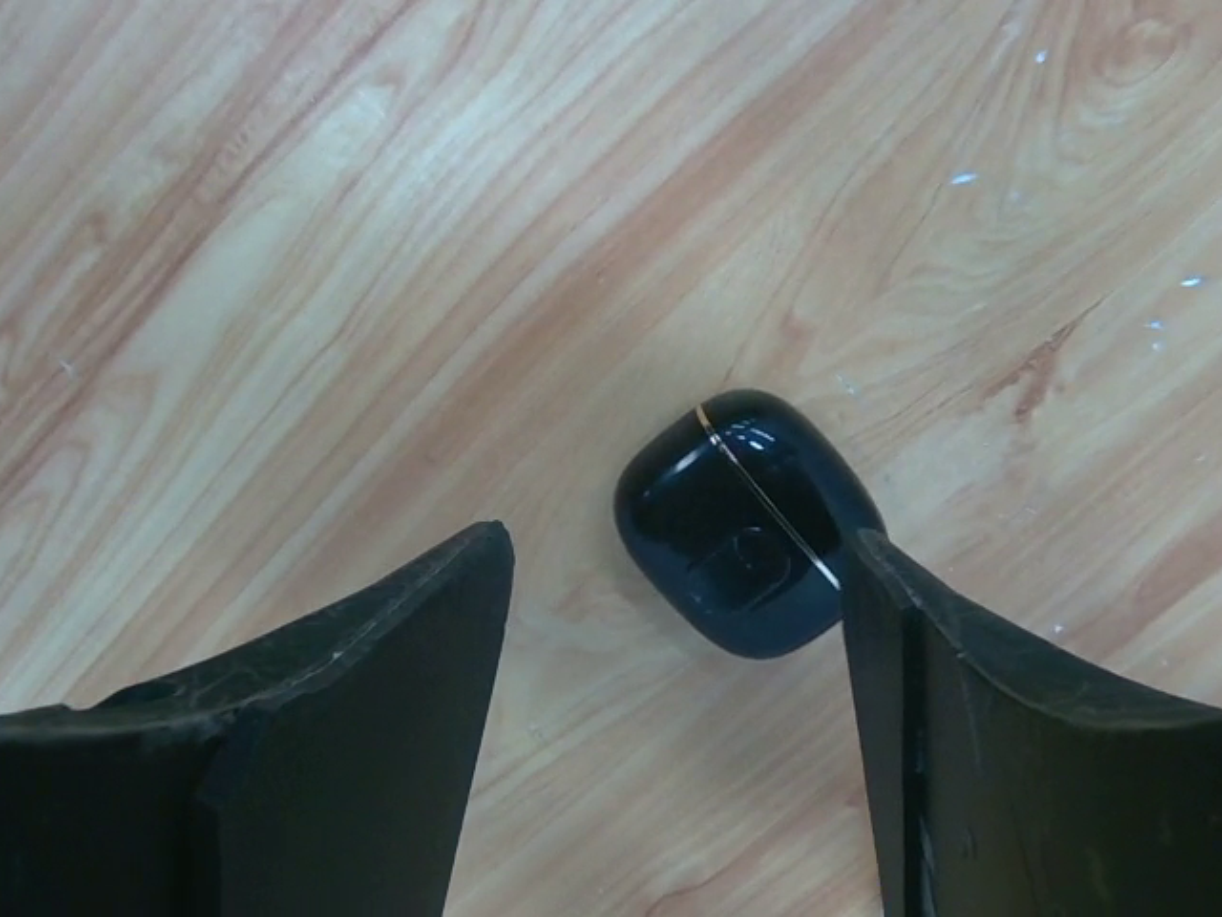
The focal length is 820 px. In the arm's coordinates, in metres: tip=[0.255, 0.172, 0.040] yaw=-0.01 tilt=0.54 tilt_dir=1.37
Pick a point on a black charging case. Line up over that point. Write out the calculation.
Black charging case: pixel (739, 501)
Going straight down, the gripper lands at: (664, 532)
Offset right in the image ~ 0.014 m
Offset up in the image ~ 0.006 m
Image right, in the arm's axes = (cos(yaw), sin(yaw)) = (cos(-0.01), sin(-0.01)) = (1.000, -0.010)
Image up, in the arm's axes = (-sin(yaw), cos(yaw)) = (0.010, 1.000)
Move = offset right * image right + offset up * image up = 0.014 * (1.000, -0.010) + 0.006 * (0.010, 1.000) = (0.014, 0.006) m
New position = tip + move = (0.255, 0.172) + (0.014, 0.006) = (0.269, 0.178) m
Distance to move = sqrt(0.014**2 + 0.006**2) = 0.015 m
Lined up to begin with (within 0.02 m)? 0.015 < 0.02, so yes
